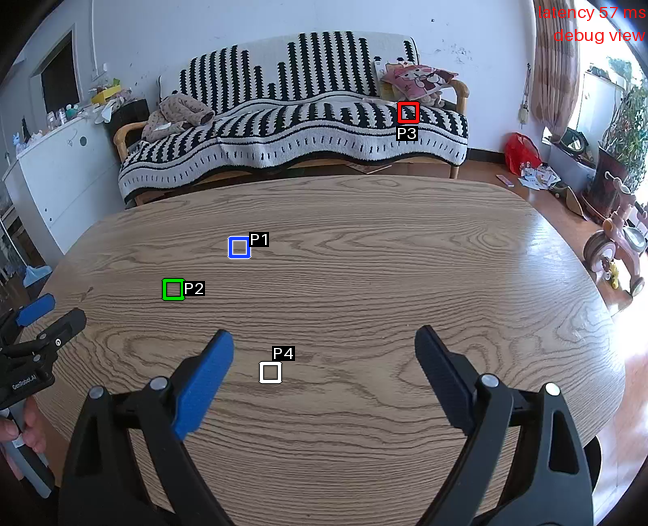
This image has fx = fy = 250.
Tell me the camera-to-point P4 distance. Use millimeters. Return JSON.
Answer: {"answer_mm": 209}
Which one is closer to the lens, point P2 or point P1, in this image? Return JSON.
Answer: {"answer": "point P2"}
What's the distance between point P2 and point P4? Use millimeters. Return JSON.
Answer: {"answer_mm": 183}
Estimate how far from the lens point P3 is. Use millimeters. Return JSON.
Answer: {"answer_mm": 821}
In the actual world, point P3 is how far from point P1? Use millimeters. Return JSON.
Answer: {"answer_mm": 887}
